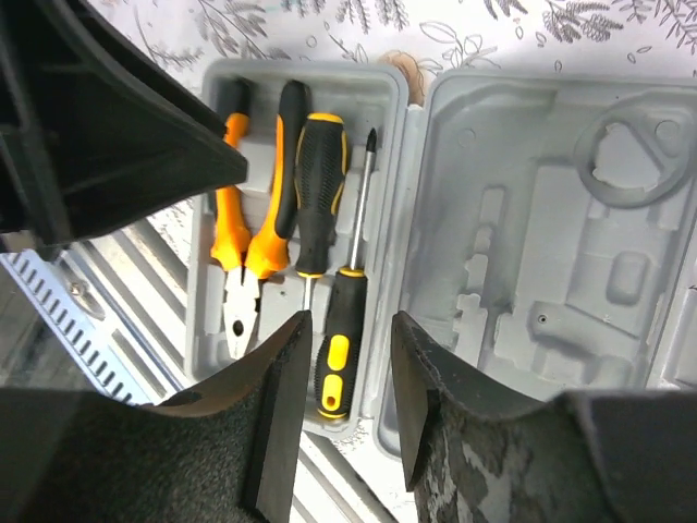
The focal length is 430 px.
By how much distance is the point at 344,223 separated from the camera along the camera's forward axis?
228mm

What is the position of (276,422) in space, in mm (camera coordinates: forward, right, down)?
(80, -14, 29)

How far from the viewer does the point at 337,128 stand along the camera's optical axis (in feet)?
0.698

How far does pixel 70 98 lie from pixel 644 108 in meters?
0.227

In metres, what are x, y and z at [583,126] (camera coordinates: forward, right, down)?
(0.198, 0.108, -0.065)

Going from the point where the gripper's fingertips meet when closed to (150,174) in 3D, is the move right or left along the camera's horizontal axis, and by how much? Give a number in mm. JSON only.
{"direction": "left", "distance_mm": 79}

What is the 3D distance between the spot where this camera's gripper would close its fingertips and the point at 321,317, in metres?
0.091

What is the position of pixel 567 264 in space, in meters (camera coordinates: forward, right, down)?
(0.194, 0.099, -0.001)

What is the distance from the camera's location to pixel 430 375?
88 mm

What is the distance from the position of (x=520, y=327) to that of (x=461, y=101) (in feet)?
0.376

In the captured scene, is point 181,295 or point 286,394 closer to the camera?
point 286,394

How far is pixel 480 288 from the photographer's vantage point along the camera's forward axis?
211mm

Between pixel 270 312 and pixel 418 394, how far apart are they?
7.05 inches

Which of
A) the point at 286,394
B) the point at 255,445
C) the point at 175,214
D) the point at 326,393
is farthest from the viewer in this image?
the point at 175,214

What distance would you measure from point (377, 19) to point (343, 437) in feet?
0.750

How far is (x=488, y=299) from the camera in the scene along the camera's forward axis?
21.0 cm

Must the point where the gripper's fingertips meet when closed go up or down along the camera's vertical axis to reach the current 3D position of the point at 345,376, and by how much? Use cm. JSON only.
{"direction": "down", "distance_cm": 4.1}

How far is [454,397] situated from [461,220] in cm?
15.7

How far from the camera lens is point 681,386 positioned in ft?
0.600

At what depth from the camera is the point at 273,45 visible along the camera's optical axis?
24.7cm

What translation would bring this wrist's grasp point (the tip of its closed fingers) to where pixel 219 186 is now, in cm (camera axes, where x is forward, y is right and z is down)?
(4.4, -6.0, -5.5)

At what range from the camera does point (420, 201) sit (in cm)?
21.4

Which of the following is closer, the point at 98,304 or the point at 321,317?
the point at 321,317

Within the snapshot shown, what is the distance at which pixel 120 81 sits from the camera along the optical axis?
0.431 ft

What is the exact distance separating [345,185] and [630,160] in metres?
0.134

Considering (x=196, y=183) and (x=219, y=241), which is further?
(x=219, y=241)

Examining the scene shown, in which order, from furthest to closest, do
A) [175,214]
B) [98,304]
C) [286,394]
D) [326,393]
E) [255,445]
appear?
[98,304] > [175,214] > [326,393] > [286,394] > [255,445]
